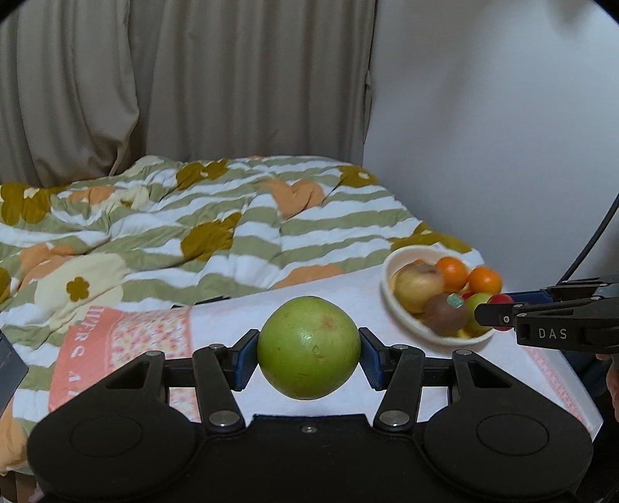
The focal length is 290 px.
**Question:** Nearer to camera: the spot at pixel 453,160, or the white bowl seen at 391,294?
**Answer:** The white bowl seen at 391,294

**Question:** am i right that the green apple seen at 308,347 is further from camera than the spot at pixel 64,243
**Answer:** No

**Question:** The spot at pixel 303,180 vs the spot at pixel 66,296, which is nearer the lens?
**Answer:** The spot at pixel 66,296

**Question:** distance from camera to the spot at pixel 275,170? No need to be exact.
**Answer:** 113 centimeters

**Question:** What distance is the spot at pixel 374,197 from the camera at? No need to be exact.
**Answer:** 101 centimeters

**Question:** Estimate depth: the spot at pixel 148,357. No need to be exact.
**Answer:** 9 centimeters

